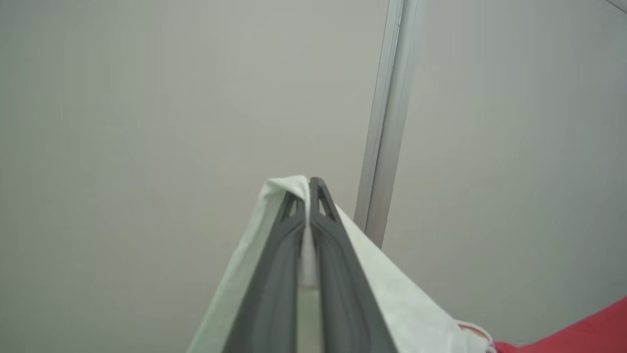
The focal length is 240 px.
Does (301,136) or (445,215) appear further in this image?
(445,215)

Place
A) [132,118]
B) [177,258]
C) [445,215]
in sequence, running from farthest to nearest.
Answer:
1. [445,215]
2. [177,258]
3. [132,118]

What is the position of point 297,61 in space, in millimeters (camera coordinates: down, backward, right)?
(-178, -382, -25)

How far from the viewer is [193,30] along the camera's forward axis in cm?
33.3

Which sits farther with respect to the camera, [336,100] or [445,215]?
[445,215]

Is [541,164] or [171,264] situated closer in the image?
[171,264]

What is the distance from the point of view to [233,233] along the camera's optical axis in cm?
36.6

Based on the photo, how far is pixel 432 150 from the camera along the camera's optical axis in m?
0.459

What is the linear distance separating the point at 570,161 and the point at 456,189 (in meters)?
0.350

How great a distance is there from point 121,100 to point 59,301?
0.327 meters

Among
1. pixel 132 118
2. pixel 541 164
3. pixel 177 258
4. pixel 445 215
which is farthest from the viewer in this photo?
pixel 541 164

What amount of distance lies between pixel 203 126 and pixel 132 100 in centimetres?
9.4

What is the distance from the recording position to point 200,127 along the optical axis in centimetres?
34.2

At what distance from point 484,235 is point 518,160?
0.187 m

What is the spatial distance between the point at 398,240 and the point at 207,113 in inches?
15.70

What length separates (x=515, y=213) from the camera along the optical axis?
0.538 meters

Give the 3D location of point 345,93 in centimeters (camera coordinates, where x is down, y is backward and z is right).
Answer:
(-13.5, -41.1, 5.5)

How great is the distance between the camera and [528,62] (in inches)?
19.08

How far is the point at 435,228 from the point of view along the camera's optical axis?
47.7 centimetres

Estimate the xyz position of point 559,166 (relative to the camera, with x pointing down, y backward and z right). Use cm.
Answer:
(-1.4, -55.8, 60.1)

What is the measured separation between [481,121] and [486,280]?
14.03 inches

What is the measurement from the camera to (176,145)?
0.334 m

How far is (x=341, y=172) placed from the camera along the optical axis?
412 mm
